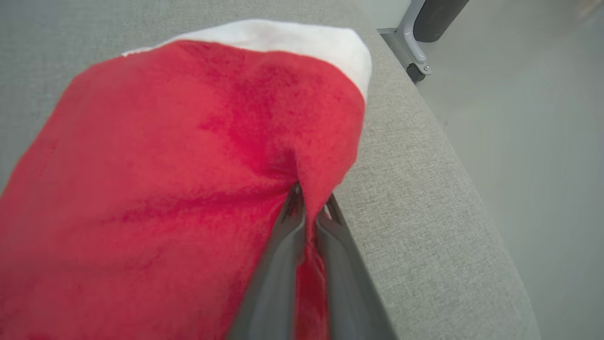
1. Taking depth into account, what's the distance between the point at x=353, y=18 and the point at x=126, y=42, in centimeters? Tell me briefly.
The estimated distance from the point at x=126, y=42 to the point at x=353, y=18 is 23.6 cm.
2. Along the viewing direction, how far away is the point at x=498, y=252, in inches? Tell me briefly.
The camera is separated from the point at x=498, y=252 by 6.7 in.
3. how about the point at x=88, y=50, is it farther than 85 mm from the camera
yes
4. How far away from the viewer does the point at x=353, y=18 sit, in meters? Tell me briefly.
Looking through the camera, the point at x=353, y=18 is about 0.273 m away.
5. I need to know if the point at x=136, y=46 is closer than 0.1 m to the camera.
no
